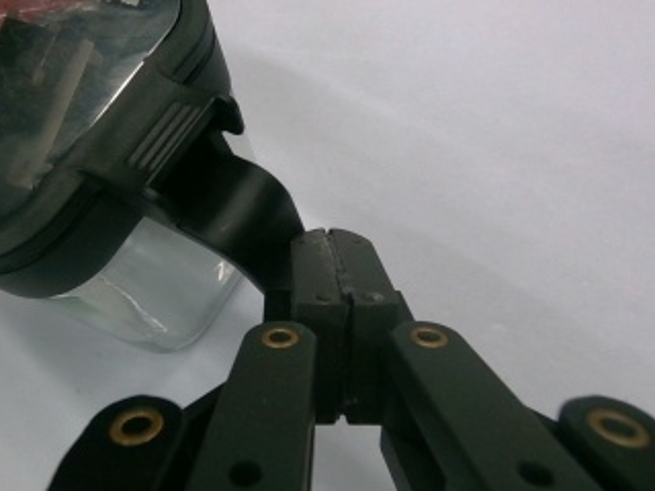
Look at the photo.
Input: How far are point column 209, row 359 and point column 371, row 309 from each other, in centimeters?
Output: Close to 8.8 cm.
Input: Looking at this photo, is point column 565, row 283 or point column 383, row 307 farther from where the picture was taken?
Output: It would be point column 565, row 283.
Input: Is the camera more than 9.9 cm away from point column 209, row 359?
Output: Yes.
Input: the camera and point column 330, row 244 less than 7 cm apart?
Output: No.
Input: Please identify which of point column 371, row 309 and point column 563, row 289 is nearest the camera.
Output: It's point column 371, row 309.
